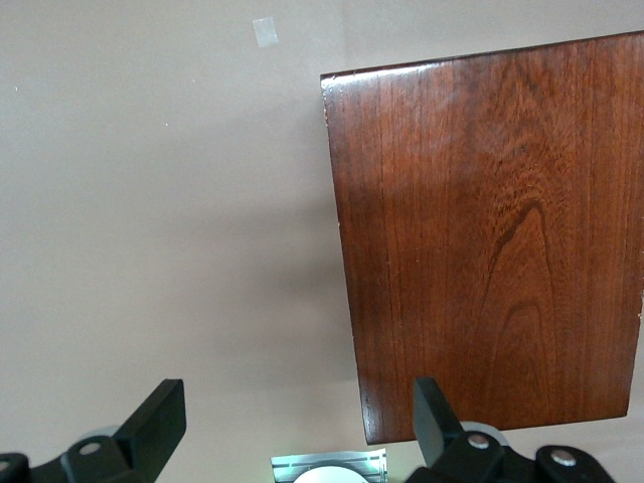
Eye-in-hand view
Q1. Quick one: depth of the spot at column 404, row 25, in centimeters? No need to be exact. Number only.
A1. 45

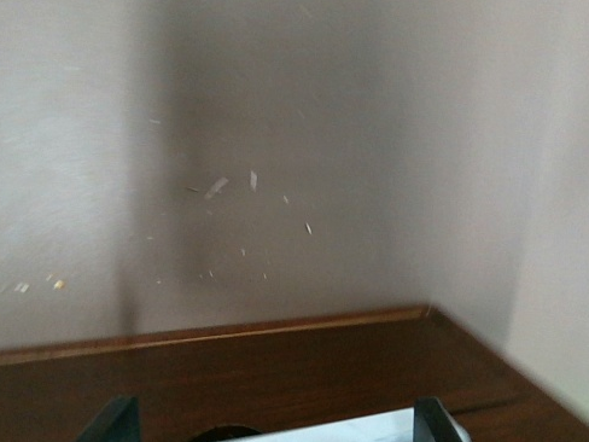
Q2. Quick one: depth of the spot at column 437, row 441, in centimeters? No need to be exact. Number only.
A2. 12

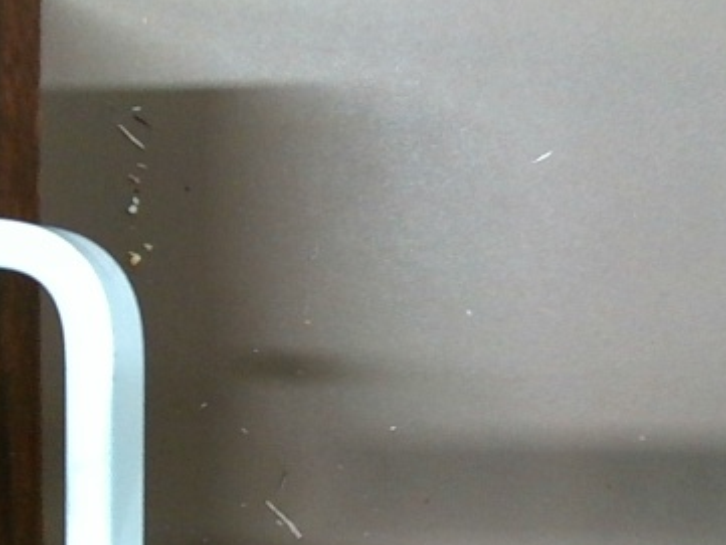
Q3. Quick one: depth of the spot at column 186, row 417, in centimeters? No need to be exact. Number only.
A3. 27

